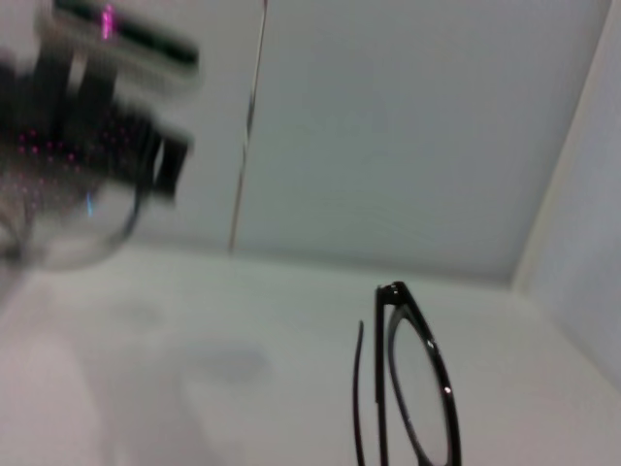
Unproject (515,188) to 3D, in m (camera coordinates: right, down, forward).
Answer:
(0.274, -0.063, 0.815)

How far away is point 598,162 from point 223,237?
47.8 cm

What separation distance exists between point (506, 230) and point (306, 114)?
0.337 m

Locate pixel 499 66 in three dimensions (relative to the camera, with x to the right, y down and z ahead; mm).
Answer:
(227, -210, 739)

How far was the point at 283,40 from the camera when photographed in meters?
0.691

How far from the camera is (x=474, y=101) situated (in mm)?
754

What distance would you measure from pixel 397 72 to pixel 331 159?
13.4 cm

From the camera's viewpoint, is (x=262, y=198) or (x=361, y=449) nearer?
(x=361, y=449)

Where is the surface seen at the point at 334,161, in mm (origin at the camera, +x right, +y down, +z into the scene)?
(22, -94, 759)

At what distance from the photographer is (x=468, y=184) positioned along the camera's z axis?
802 millimetres

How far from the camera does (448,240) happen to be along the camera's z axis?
83.5cm

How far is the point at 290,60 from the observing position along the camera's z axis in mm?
701

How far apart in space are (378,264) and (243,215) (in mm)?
207

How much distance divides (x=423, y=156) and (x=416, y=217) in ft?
0.289

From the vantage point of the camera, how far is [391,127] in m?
0.752

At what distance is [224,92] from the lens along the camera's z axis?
0.703m

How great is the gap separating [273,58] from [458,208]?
0.324 metres

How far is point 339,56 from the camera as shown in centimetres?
70.7

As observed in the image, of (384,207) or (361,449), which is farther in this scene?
(384,207)

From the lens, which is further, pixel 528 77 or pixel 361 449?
pixel 528 77

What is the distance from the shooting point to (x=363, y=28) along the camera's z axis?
699 mm
